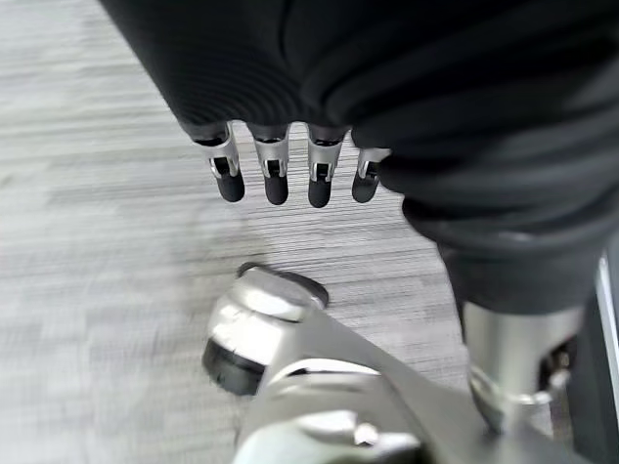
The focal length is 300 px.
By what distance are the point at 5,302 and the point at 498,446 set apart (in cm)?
72.8

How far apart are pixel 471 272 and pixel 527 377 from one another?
1.45 inches

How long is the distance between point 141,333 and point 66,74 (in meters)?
0.520

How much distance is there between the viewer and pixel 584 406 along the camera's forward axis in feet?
1.923

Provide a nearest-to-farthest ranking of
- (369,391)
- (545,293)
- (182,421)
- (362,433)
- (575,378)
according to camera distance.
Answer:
(545,293) < (362,433) < (369,391) < (182,421) < (575,378)

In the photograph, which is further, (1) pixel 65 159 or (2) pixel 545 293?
(1) pixel 65 159

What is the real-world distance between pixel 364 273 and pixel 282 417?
1.417 ft

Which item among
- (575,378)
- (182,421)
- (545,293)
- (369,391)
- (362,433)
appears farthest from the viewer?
(575,378)

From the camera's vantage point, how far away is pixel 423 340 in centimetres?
55.5

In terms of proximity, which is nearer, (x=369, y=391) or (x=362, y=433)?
(x=362, y=433)

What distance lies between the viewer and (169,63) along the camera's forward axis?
72 millimetres

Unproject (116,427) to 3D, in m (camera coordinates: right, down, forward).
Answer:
(-0.321, 0.326, 0.501)

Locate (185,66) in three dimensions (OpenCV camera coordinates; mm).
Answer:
(-28, -37, 73)

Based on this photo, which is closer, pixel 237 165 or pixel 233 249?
pixel 237 165

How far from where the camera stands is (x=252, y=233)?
1.887 ft

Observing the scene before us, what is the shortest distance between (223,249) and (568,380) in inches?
30.10

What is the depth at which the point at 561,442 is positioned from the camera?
0.580 m

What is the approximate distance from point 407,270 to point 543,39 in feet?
1.869

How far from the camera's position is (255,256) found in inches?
22.31

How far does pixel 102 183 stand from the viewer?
0.581 m

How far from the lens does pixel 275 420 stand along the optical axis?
154mm

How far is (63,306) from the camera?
0.534 m

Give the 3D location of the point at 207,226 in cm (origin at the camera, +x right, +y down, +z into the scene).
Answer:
(-18.8, -1.0, 57.4)
